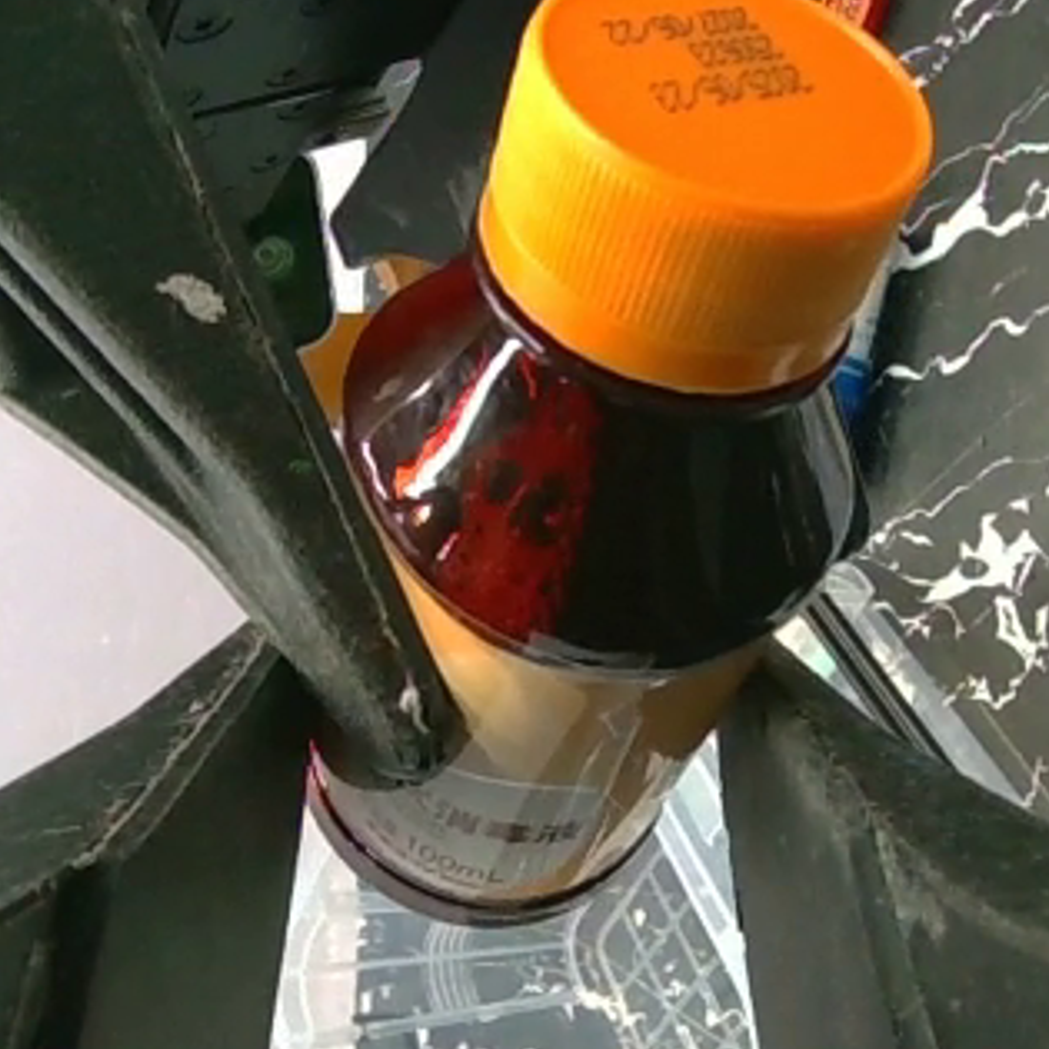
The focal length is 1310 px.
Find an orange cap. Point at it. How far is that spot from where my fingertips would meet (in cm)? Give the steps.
Where the fingertips would meet: pixel (515, 662), depth: about 14.9 cm
Orange cap: pixel (707, 121), depth: about 8.4 cm
Forward = object depth - fingertip depth = 8.4 - 14.9 = -6.5 cm
Right of the fingertips: about 1.3 cm
Down from the fingertips: about -4.3 cm
Total distance = sqrt(forward^2 + right^2 + down^2) = sqrt((-6.5)^2 + 1.3^2 + (-4.3)^2) = 7.9 cm
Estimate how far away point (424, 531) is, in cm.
10.4
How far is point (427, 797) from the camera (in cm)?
12.4
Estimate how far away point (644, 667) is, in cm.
10.4
